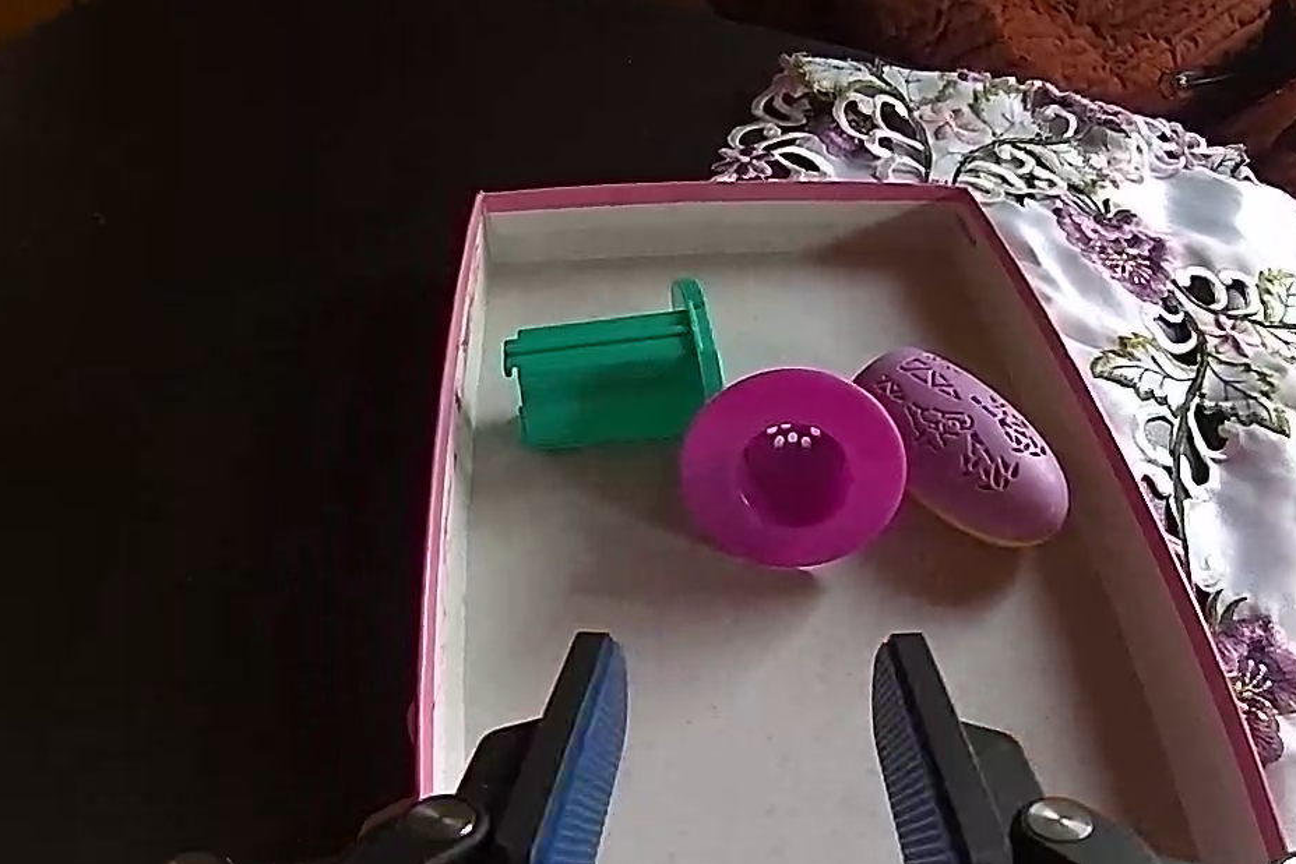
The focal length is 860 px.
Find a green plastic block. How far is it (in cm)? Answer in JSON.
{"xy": [623, 376], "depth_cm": 23.6}
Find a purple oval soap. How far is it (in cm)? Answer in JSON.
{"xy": [979, 464], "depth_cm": 23.1}
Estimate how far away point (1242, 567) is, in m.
0.256
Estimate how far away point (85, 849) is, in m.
0.155
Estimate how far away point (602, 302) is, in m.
0.297
